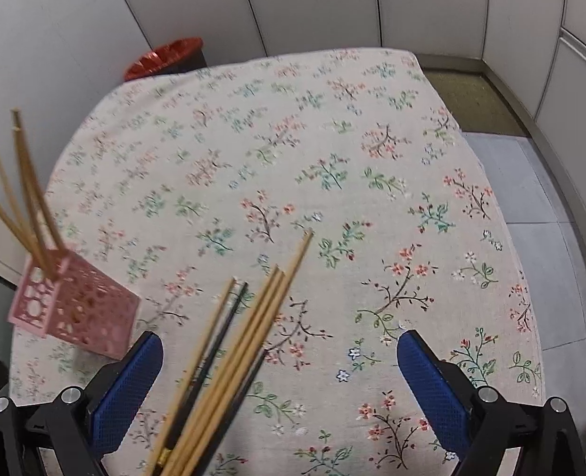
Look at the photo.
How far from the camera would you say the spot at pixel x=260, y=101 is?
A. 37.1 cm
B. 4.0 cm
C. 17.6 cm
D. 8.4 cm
A. 37.1 cm
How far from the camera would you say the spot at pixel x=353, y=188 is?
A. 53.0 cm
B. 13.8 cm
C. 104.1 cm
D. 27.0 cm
D. 27.0 cm
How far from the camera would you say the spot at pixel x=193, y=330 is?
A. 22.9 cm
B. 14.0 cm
A. 22.9 cm
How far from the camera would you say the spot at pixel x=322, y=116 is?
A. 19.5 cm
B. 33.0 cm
B. 33.0 cm
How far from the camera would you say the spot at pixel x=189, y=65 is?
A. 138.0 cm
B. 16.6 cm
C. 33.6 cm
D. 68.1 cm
D. 68.1 cm
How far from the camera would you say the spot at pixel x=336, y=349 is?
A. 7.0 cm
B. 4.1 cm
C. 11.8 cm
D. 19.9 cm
D. 19.9 cm
